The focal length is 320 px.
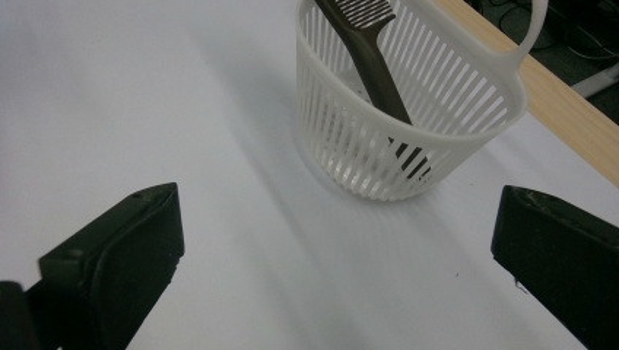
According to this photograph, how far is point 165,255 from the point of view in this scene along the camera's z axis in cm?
7.3

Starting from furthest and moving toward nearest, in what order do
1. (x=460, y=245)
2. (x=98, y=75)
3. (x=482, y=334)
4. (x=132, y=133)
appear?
(x=98, y=75), (x=132, y=133), (x=460, y=245), (x=482, y=334)

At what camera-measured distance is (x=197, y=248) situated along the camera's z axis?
0.207 m

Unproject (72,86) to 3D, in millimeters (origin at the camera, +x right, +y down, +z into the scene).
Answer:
(-197, -73, 262)

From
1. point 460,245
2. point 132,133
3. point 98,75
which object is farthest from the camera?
point 98,75

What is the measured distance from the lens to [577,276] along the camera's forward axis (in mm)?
68

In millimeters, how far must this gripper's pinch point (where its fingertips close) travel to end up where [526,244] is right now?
58

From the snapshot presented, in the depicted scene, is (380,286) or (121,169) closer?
(380,286)

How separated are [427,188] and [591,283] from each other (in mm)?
153

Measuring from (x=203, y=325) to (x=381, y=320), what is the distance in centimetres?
10.7

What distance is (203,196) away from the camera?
225mm

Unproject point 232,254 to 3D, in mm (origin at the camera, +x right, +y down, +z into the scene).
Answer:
(-50, 52, 207)

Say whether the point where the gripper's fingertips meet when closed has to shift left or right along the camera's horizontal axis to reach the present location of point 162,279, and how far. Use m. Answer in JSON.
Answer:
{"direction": "left", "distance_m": 0.042}

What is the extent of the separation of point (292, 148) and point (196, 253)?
0.339 ft

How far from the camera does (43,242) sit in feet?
0.662

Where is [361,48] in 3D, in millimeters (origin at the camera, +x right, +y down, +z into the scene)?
(32, -77, 194)

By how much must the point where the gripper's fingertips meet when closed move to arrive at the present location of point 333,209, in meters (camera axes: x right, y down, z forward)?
(0.009, 0.018, 0.115)

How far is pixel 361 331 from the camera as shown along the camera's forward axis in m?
0.191

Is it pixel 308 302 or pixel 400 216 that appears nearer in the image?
pixel 308 302

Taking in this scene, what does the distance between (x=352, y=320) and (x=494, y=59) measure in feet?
0.580

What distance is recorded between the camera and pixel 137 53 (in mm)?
286

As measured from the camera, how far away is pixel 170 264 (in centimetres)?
7.5

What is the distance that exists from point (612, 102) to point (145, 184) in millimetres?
1619

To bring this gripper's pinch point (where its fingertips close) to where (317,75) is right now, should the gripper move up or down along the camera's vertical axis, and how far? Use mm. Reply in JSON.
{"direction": "up", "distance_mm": 60}

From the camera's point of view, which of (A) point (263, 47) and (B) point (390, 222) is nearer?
(B) point (390, 222)

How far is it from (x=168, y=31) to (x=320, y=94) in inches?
8.17

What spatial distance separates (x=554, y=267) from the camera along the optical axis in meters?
0.073
